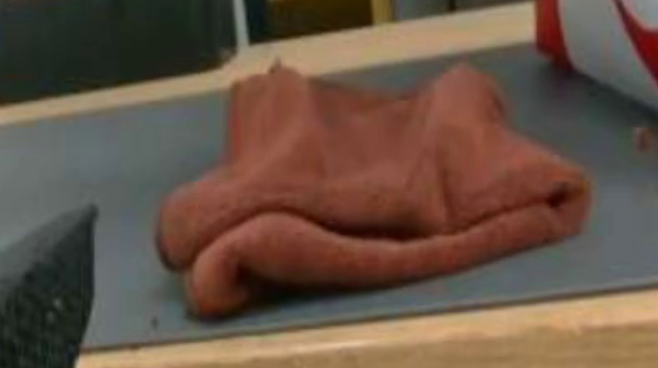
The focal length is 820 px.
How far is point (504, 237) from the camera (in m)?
0.25
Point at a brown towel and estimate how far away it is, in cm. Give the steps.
Pixel: (342, 184)
Endpoints: (163, 207), (523, 139)
Apparent span = sqrt((523 - 163)^2 + (207 - 139)^2) = 366 px
Real span ≈ 11.9 cm
Distance from the camera = focal length * real span / apparent span = 820 * 11.9 / 366 = 26.7 cm
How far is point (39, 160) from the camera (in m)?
0.50
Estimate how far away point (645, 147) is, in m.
0.32
